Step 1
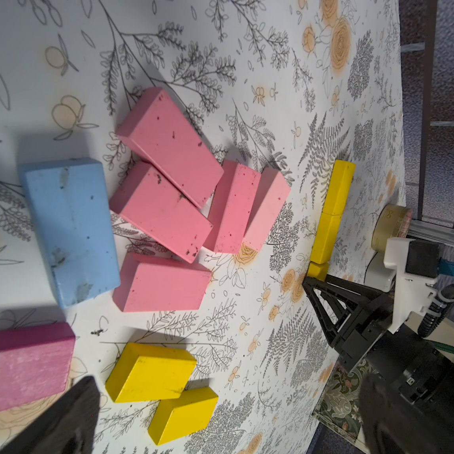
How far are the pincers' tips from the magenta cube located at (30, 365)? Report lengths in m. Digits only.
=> 0.091
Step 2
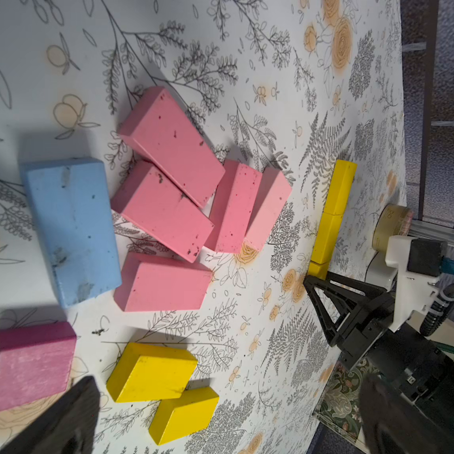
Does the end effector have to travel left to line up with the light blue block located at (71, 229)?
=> yes
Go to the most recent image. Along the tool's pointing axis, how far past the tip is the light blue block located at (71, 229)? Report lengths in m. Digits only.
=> 0.041
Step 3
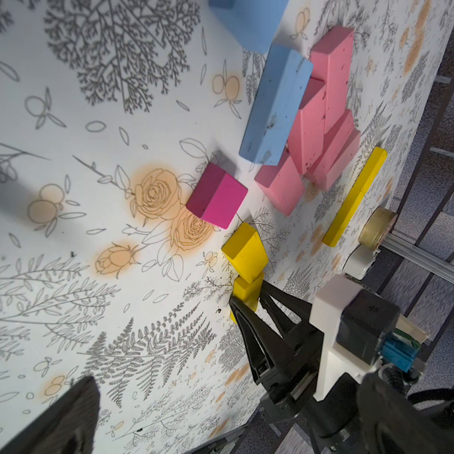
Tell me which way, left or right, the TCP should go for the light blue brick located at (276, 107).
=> right
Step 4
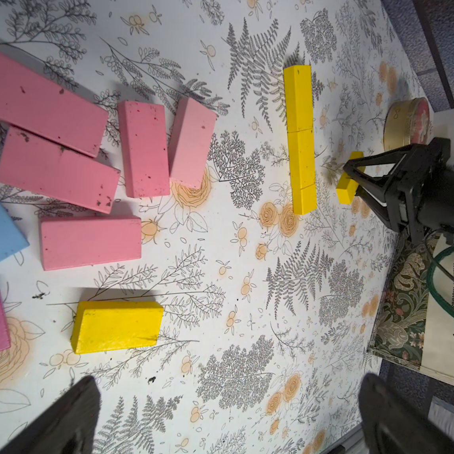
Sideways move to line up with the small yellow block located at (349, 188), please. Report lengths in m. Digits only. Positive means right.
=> 0.158
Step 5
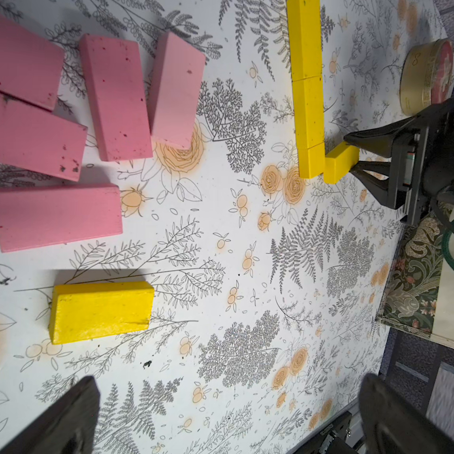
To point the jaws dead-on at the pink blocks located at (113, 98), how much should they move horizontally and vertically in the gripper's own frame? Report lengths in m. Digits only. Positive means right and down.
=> -0.063, -0.085
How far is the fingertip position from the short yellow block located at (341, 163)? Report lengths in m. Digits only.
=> 0.287
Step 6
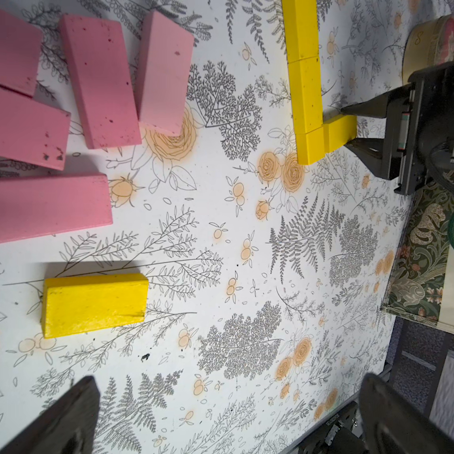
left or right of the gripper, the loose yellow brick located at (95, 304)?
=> left
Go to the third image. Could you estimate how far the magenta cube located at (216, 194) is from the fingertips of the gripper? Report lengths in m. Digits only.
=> 0.093
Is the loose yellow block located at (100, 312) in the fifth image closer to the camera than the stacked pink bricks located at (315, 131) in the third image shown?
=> yes
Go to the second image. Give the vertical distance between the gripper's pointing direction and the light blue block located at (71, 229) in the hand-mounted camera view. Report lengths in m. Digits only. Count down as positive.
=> -0.038
